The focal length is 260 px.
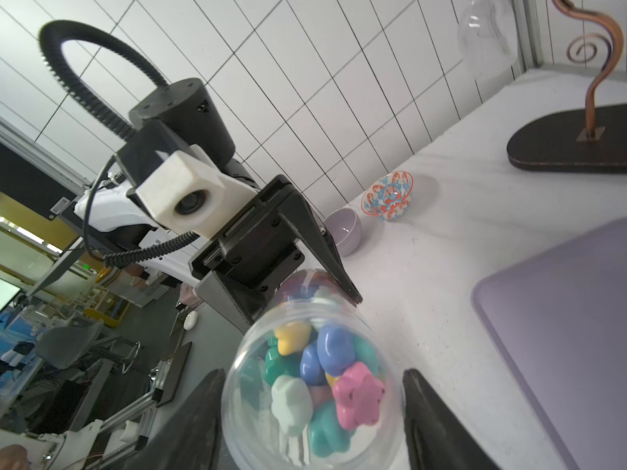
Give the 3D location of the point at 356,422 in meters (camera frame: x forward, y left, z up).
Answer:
(0.096, -0.016, -0.064)

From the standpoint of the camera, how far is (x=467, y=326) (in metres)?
0.370

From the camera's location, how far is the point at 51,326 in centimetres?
226.6

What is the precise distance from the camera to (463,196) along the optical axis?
1.679 ft

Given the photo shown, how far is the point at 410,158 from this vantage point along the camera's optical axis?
696 millimetres

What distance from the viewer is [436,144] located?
66.0 centimetres

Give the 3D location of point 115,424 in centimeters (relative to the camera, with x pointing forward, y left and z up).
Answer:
(77.8, 58.7, -52.6)

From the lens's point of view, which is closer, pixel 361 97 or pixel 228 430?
pixel 228 430

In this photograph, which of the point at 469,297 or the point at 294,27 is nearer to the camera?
the point at 469,297

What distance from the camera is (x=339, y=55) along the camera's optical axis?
1.936ft

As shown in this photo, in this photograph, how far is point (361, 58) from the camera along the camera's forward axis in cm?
59.8

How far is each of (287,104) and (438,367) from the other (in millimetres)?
585

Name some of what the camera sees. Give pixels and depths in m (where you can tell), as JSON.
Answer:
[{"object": "purple bowl", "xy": [343, 230]}, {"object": "patterned bowl", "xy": [389, 195], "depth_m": 0.611}]

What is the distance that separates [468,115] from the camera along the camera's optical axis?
64.8 centimetres

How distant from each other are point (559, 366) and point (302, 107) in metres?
0.624

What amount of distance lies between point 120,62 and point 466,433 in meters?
0.757

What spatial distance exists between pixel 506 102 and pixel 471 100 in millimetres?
102

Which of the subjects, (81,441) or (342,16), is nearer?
(342,16)
